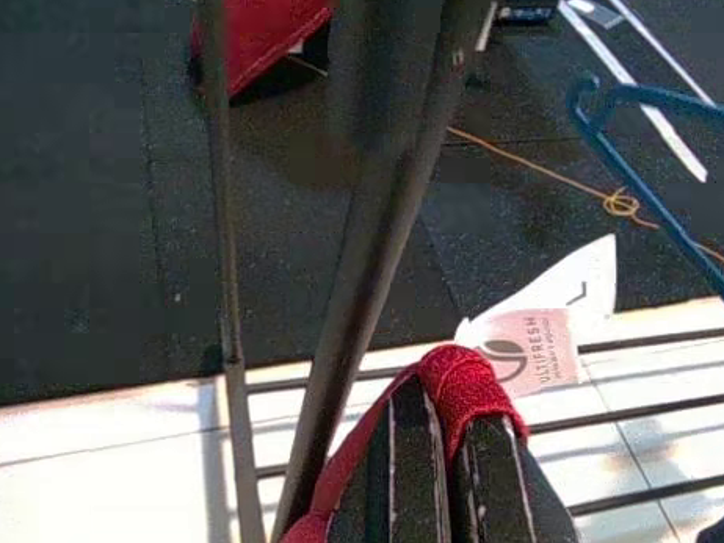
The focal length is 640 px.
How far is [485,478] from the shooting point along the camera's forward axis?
7.7cm

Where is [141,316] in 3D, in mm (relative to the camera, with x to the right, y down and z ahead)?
(-318, 67, 941)

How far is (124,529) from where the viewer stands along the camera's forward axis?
0.742 m

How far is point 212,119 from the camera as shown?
1.652 ft

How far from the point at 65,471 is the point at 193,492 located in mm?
154

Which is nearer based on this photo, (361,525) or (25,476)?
(361,525)

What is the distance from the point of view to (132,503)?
76.3cm

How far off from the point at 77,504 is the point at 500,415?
0.796 meters

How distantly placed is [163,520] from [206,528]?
5.0 centimetres

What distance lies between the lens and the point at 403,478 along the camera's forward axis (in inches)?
3.05

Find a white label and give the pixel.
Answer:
(535, 352)

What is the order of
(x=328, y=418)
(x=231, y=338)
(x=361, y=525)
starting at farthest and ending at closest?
(x=231, y=338) > (x=328, y=418) > (x=361, y=525)

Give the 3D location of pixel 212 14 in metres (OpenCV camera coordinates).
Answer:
(-0.100, -0.173, 0.445)

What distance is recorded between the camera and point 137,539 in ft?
2.418

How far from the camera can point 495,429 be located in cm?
8.4

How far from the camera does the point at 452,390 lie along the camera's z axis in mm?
91

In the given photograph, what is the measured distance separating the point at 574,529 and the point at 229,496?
773 millimetres
